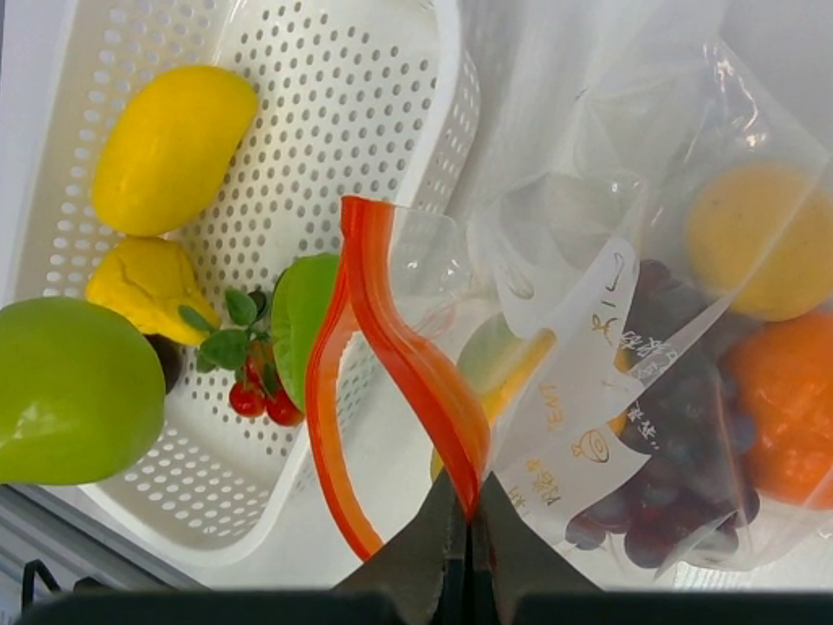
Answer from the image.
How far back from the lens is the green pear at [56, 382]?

22.1 cm

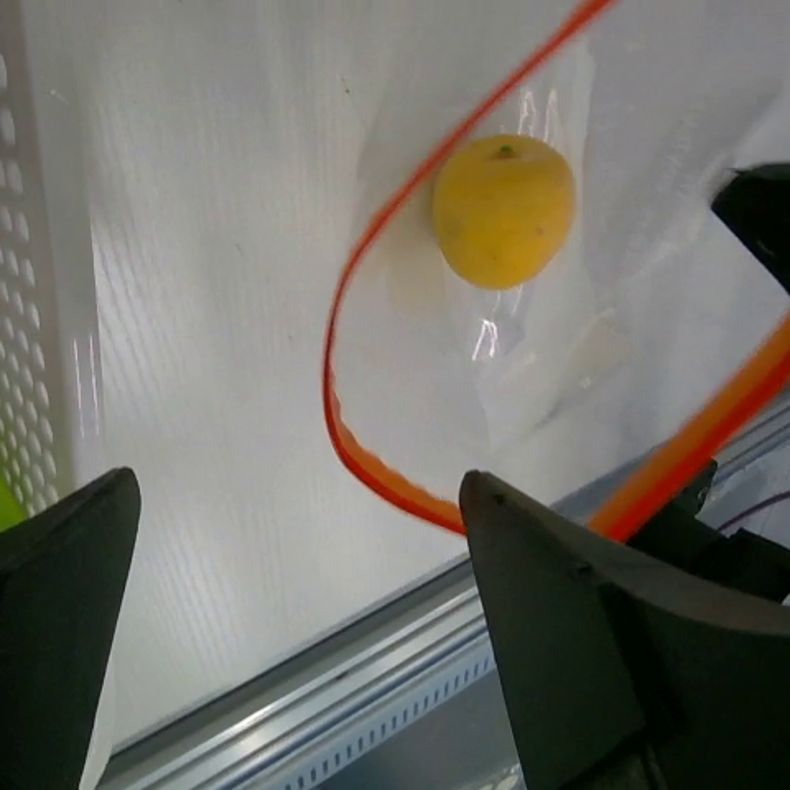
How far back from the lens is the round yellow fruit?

27.1 cm

